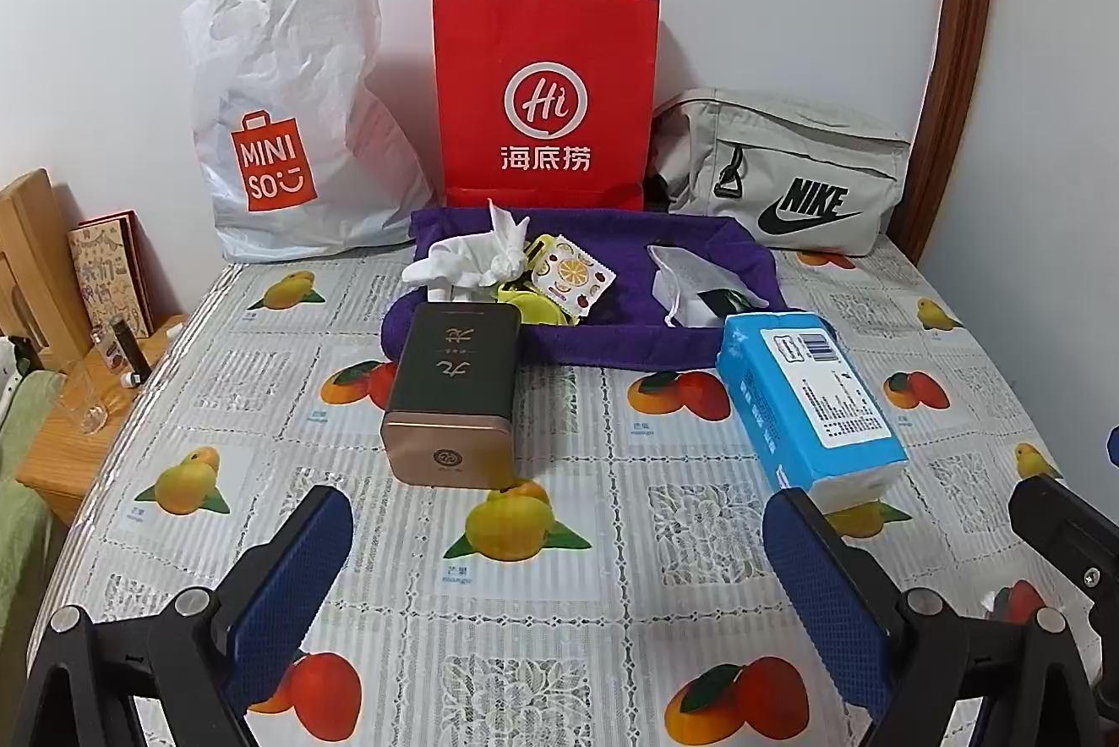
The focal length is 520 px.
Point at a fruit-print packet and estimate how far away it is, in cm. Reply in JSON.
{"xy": [567, 276], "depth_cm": 45.8}
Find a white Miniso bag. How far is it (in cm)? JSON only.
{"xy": [288, 115], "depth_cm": 39.8}
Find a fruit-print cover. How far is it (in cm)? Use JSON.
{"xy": [550, 606], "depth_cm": 27.1}
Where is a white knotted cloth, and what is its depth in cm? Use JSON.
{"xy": [474, 259], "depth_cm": 44.0}
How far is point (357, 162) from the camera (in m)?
0.45
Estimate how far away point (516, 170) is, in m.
0.55
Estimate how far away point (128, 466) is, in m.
0.30
